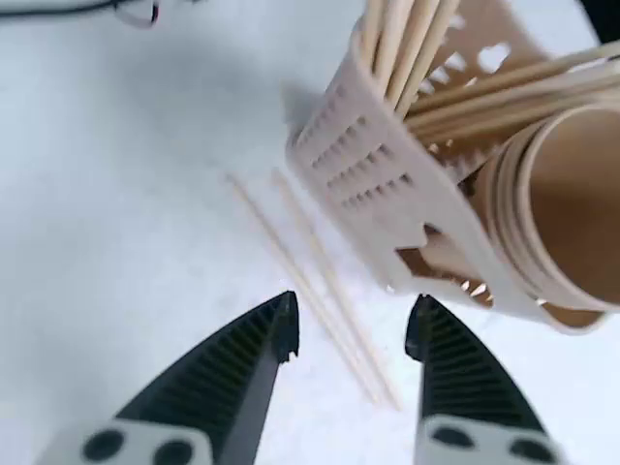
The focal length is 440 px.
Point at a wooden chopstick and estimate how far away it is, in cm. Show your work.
Position in the image: (325, 320)
Endpoints: (232, 175), (378, 400)
Apparent span = √((378 - 232)² + (400 - 175)²) = 268 px
Physical span ≈ 20.1 cm
Depth = focal length × physical span / apparent span = 440 × 20.1 / 268 = 33.0 cm
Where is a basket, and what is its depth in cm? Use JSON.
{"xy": [388, 189], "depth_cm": 22.1}
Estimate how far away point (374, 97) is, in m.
0.173
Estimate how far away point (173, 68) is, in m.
0.322
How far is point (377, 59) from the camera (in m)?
0.174
